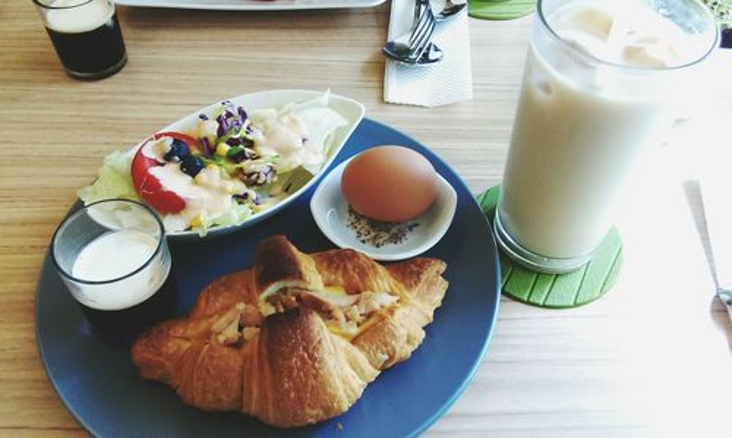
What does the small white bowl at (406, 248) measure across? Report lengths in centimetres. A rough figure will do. 8 centimetres
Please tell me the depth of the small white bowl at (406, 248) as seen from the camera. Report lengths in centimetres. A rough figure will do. 58 centimetres
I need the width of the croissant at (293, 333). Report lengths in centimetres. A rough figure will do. 9 centimetres
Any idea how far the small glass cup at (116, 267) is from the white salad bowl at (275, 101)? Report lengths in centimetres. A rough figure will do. 16 centimetres
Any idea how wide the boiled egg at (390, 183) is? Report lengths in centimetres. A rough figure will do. 4 centimetres
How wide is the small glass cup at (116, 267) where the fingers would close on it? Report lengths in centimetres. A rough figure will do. 6 centimetres
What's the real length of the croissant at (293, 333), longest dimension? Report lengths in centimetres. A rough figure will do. 16 centimetres
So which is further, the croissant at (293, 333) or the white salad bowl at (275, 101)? The white salad bowl
